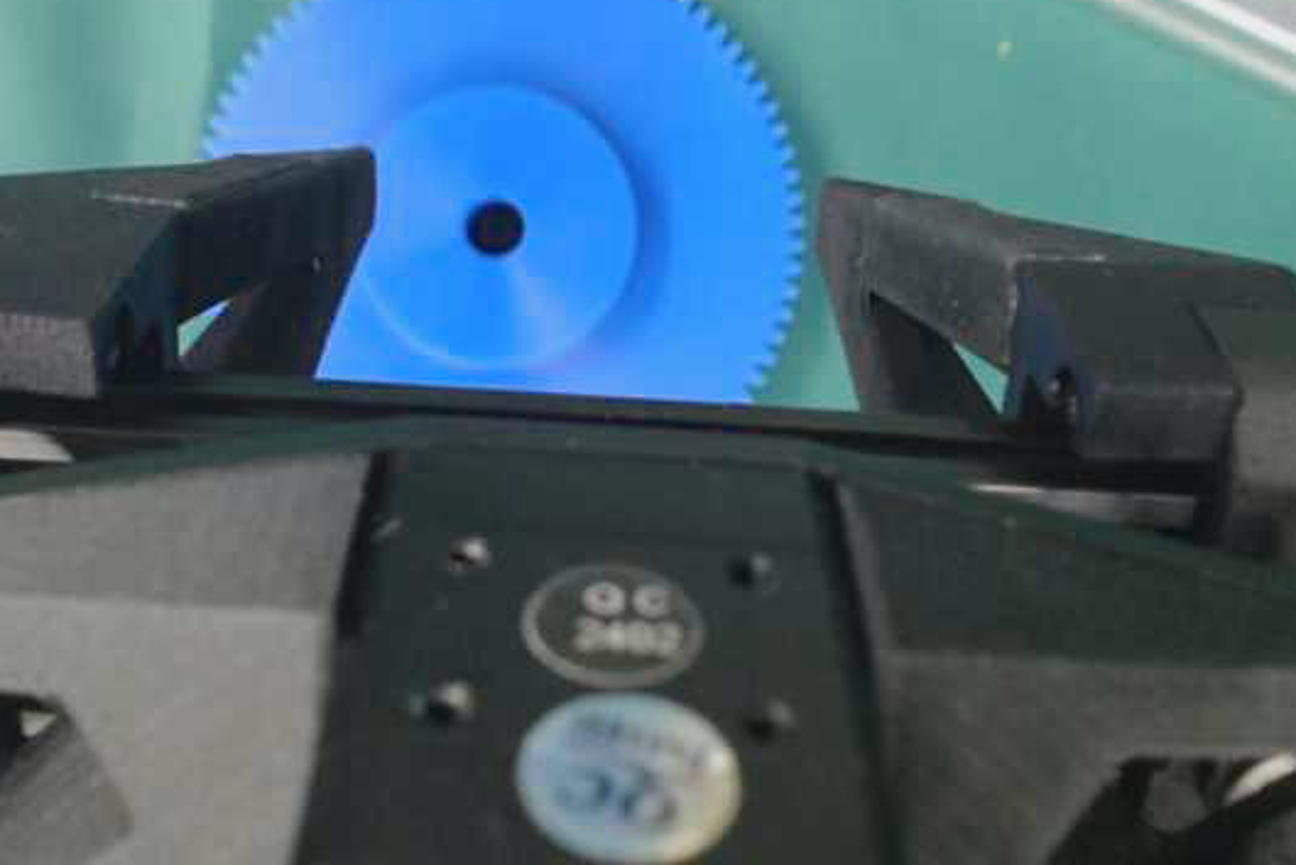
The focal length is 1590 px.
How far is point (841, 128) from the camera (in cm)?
29.2
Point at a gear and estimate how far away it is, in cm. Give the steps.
Location: (535, 192)
Endpoints: (204, 142), (798, 175)
Size in the image = sqrt((798 - 204)^2 + (175 - 142)^2) = 595 px
Real size ≈ 10.8 cm
Depth = focal length * real size / size in the image = 1590 * 10.8 / 595 = 28.9 cm
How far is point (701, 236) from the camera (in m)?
0.289
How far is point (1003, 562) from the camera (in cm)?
9.4
